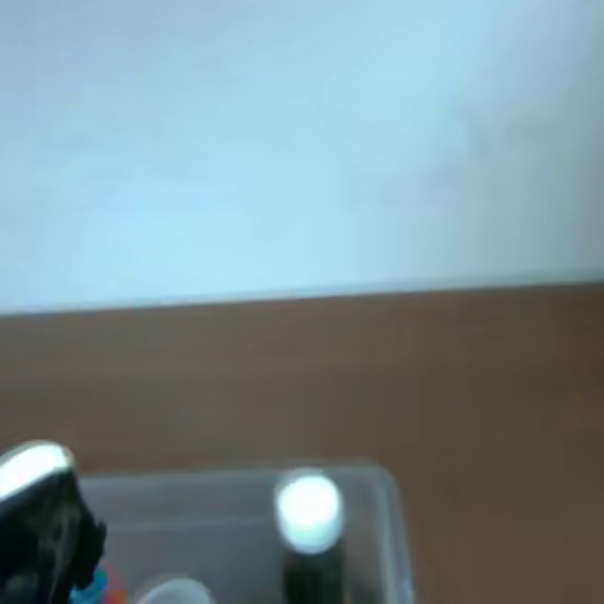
Question: What side-to-side motion aligns the claw with the dark bottle (centimeters)?
Answer: left 1.7 cm

Question: Tell me whether the jaws would still fall short of the dark bottle once pushed 5 cm along their axis. Reply YES or NO.
Answer: YES

Question: Given the gripper's current pointing direction, how far ahead of the fingertips is the container @ (190,520) (centimeters)?
Answer: approx. 16.5 cm

Question: Left or right: where is the container @ (190,520) relative to the jaws?
Answer: left

Question: In the camera on the hand, the container @ (190,520) is how much up or down from the gripper center line (centimeters)?
Answer: down 18.1 cm

